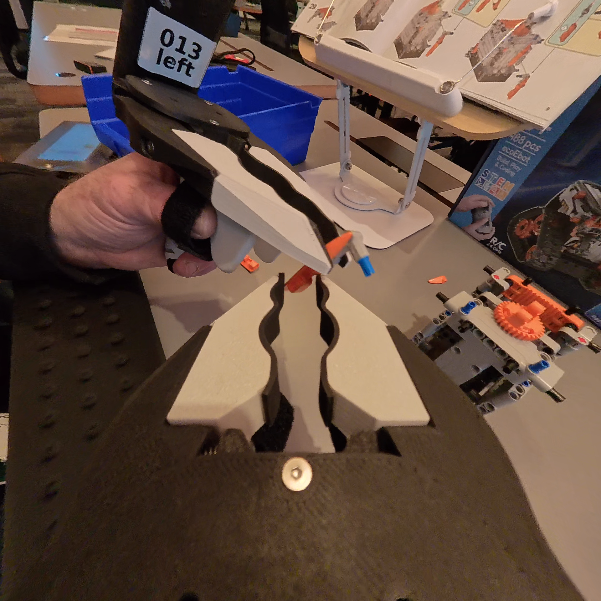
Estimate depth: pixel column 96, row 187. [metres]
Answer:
Approx. 0.154 metres.
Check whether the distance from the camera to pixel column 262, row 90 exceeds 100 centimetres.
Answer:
No.
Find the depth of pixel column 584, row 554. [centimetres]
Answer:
Approx. 17.6 centimetres.
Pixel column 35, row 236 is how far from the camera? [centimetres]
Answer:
Approx. 17.9 centimetres.
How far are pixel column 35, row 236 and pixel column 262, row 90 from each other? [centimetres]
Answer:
Approx. 48.0 centimetres.
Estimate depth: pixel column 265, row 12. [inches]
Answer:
Approx. 78.0 inches.
